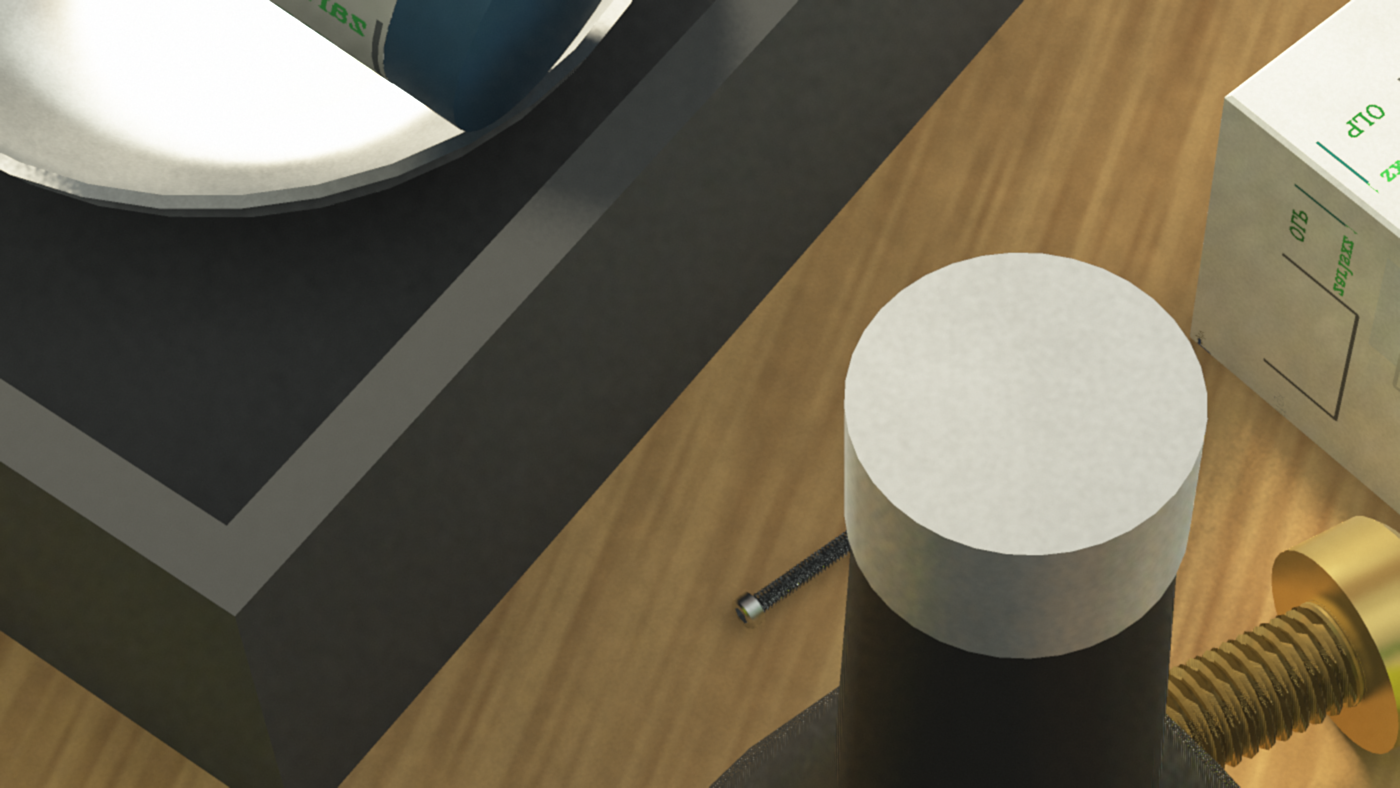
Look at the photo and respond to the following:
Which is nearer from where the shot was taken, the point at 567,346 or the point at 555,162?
the point at 567,346

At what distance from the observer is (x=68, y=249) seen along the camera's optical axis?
67.5 centimetres

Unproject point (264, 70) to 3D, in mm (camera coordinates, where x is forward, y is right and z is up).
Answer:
(693, -85, 63)

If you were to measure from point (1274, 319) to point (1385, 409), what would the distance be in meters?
0.026

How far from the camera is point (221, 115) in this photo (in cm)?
68.7

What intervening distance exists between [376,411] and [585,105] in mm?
141

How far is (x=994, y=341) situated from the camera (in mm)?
297

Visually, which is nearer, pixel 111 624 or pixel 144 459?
pixel 111 624

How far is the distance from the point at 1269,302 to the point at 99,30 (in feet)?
0.780

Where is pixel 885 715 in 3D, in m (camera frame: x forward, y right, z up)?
(0.319, 0.017, -0.029)

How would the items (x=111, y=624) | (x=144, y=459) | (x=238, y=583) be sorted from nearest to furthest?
1. (x=238, y=583)
2. (x=111, y=624)
3. (x=144, y=459)

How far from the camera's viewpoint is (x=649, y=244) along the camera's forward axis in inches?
23.97

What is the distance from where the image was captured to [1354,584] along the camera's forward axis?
58.5 cm

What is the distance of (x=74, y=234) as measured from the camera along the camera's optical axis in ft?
2.222

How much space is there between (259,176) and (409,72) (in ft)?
0.252

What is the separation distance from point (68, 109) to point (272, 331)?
0.210 feet

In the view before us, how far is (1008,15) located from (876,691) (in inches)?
15.73

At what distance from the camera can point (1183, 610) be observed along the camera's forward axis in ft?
2.057

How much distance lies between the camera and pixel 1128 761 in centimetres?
32.4

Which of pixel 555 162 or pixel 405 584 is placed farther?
pixel 555 162

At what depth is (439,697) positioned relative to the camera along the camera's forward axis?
0.622 m

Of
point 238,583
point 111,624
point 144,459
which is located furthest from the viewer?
point 144,459

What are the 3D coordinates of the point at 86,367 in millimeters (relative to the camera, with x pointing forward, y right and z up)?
(660, -114, 5)
